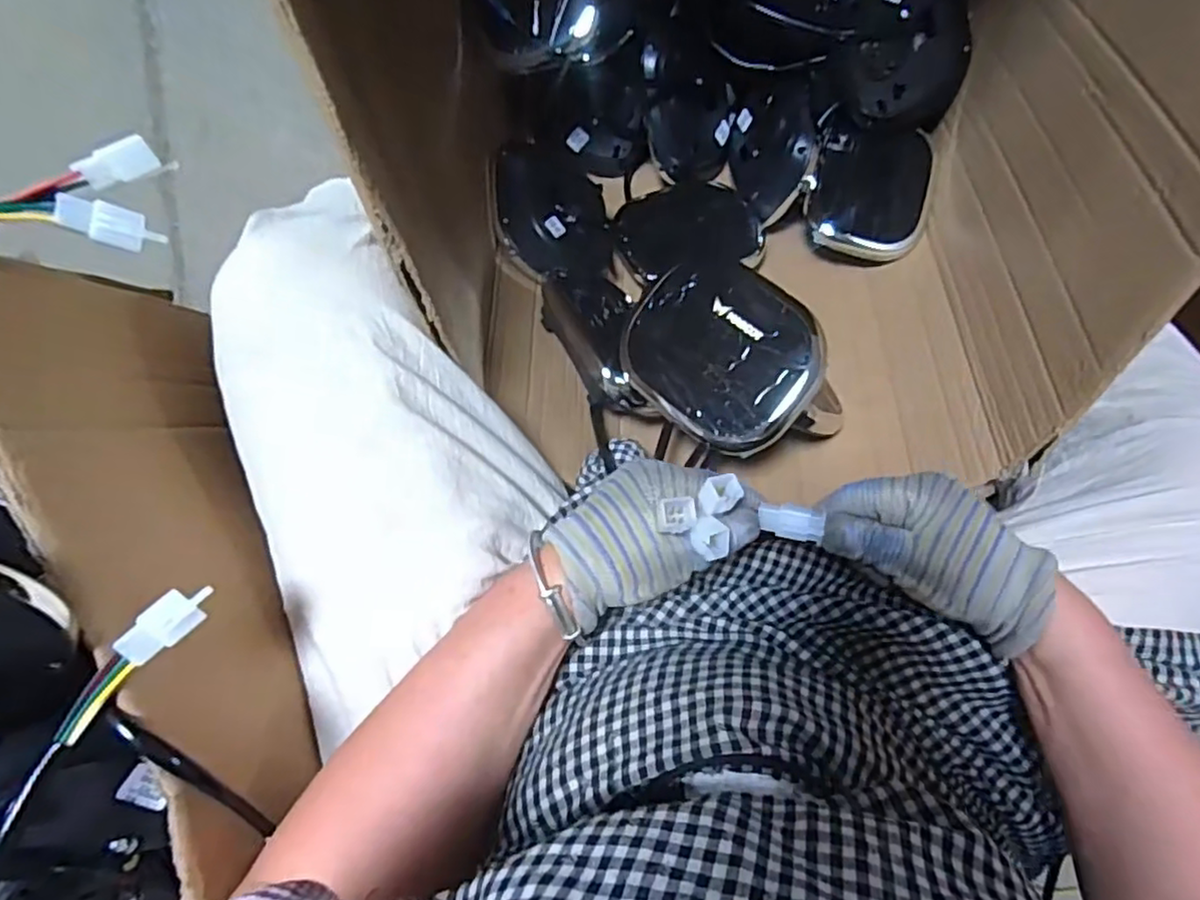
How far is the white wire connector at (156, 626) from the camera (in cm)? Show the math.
Edges: (121, 658), (211, 587)
Real span: about 4.7 cm
Apparent span = sqrt((211 - 121)^2 + (658 - 587)^2) = 115 px
Focal length: about 660 px
Distance = focal length * real span / apparent span = 660 * 4.7 / 115 = 27.0 cm
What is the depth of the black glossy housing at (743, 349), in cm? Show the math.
Edges: (620, 360), (826, 360)
Real span: about 14.8 cm
Apparent span = 826 - 620 = 206 px
Distance = focal length * real span / apparent span = 660 * 14.8 / 206 = 47.4 cm
